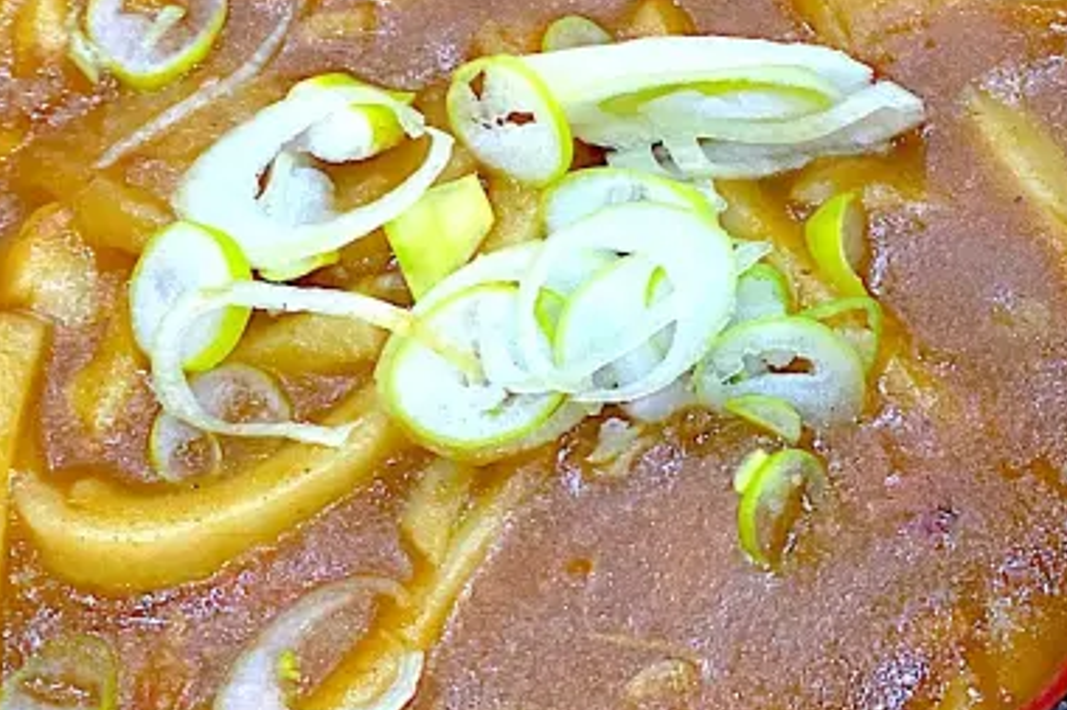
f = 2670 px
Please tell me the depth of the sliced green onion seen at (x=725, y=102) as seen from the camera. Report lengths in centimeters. The depth is 27.0 centimeters.
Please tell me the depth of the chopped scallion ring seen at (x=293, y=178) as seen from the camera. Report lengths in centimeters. The depth is 27.2 centimeters.
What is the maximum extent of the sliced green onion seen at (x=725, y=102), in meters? 0.039 meters.
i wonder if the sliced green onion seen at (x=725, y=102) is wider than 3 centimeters No.
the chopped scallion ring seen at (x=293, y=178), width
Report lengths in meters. Close to 0.016 meters.
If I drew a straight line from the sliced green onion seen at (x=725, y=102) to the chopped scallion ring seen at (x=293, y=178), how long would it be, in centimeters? About 4.5 centimeters, straight-line.
